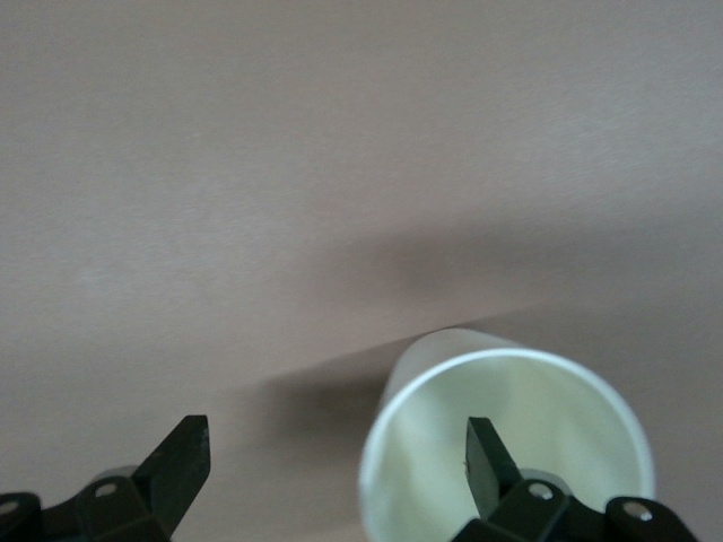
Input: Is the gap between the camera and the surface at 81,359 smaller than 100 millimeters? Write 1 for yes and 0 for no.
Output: 0
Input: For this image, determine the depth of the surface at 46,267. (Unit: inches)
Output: 7.7 inches.
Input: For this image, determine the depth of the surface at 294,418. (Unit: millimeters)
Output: 201 millimeters.
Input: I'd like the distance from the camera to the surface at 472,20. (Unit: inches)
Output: 7.5 inches.
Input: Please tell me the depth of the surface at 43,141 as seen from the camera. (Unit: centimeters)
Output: 19.2 centimeters.
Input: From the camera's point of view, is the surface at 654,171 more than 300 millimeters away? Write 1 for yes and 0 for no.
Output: 0
